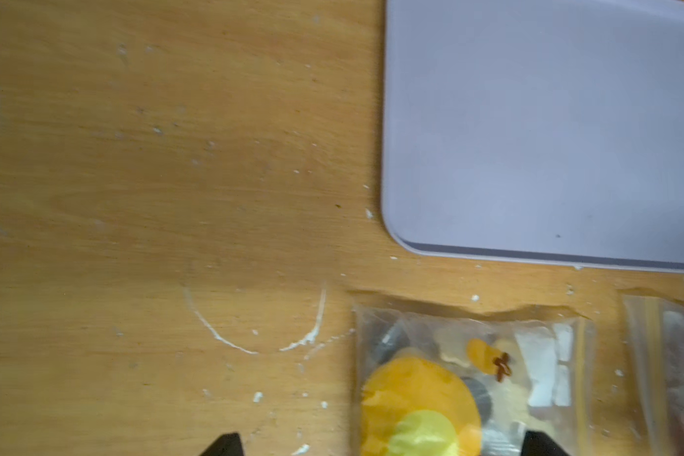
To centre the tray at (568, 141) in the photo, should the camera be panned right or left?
right
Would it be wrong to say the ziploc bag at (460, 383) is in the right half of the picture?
no
